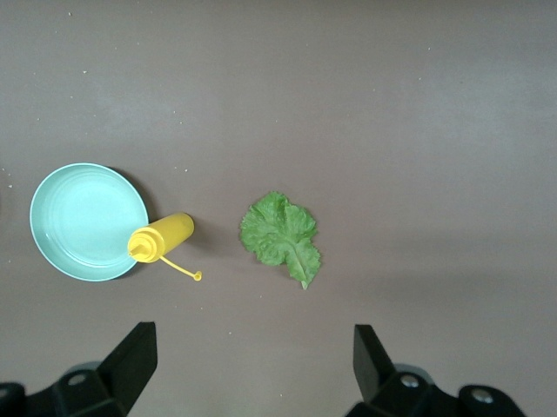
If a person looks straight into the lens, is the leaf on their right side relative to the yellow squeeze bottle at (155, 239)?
no
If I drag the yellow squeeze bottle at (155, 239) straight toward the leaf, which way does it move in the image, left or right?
right
